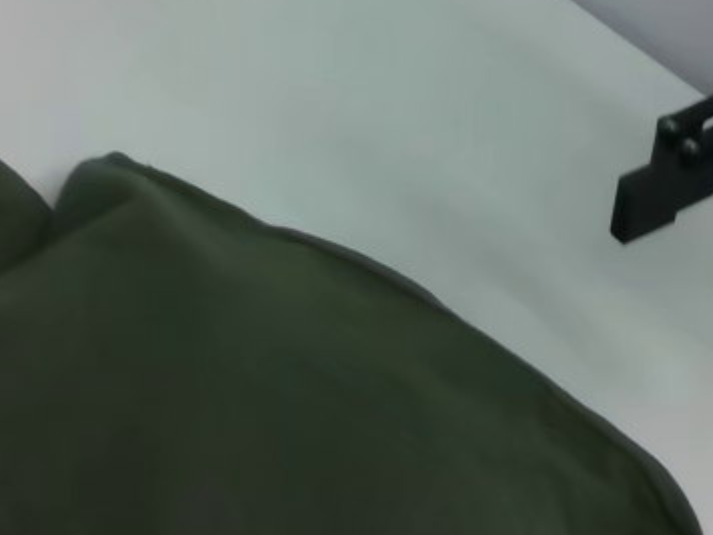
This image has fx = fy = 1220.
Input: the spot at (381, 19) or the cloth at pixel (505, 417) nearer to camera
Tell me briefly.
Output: the cloth at pixel (505, 417)
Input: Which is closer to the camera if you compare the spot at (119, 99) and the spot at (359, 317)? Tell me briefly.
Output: The spot at (359, 317), by the look of it.
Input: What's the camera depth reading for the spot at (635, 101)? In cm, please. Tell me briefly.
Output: About 69.6 cm from the camera.
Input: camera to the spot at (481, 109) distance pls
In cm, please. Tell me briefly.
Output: Roughly 60.1 cm.
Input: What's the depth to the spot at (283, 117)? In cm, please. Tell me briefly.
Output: 51.0 cm, roughly.
